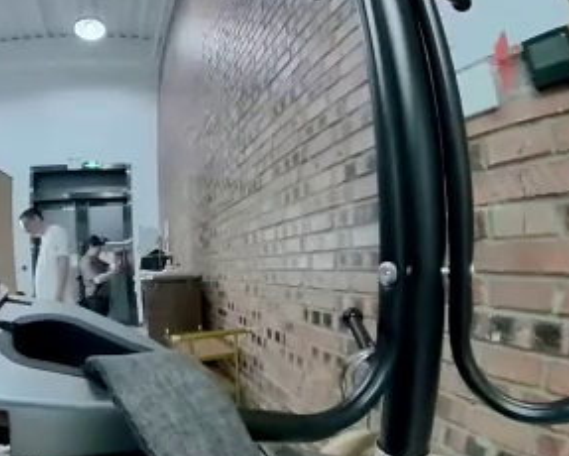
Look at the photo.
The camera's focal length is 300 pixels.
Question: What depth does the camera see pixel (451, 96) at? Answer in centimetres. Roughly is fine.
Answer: Approx. 15 cm.

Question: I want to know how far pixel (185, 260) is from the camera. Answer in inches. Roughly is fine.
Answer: Approx. 109 in.

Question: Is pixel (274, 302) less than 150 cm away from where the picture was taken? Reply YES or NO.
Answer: YES.

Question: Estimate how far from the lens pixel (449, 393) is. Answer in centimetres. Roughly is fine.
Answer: Approx. 49 cm.

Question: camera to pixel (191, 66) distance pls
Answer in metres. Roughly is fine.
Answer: Approx. 2.63 m.

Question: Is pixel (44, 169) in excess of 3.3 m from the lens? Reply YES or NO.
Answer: YES.

